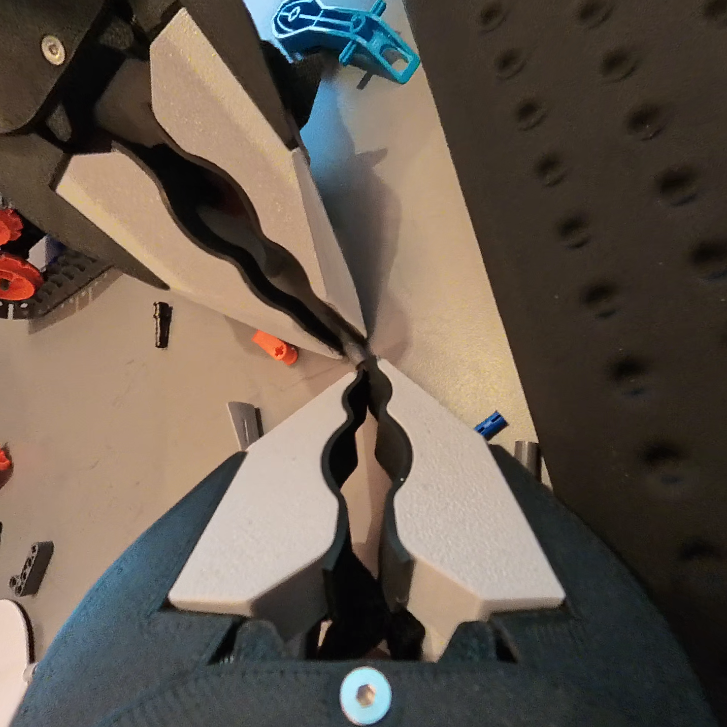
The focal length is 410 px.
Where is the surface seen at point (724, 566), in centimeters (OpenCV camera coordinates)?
(7.6, 4.3, 8.0)

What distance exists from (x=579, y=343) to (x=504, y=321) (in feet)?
0.09

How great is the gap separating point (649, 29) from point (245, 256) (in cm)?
13.3

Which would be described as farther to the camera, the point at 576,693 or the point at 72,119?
the point at 72,119

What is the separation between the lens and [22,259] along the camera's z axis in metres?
0.27

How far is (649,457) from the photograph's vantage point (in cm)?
9.2

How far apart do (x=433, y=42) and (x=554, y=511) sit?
16.8cm

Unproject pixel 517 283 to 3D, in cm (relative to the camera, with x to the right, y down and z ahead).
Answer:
(4.6, -2.2, 12.4)

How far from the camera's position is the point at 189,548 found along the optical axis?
6.8 centimetres

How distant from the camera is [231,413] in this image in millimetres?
166

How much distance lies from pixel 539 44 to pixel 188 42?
0.339 feet

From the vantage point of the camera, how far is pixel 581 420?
103 millimetres

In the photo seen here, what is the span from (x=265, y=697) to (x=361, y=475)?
0.10m

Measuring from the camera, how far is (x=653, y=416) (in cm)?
9.4

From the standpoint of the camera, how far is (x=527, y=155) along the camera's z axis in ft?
0.43

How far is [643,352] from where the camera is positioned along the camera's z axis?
0.10 metres

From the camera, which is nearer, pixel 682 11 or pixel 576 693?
pixel 576 693

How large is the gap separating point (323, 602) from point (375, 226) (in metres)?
0.15

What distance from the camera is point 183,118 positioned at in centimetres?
12.7

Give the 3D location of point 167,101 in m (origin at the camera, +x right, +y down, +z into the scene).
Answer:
(-0.055, -0.071, 0.126)
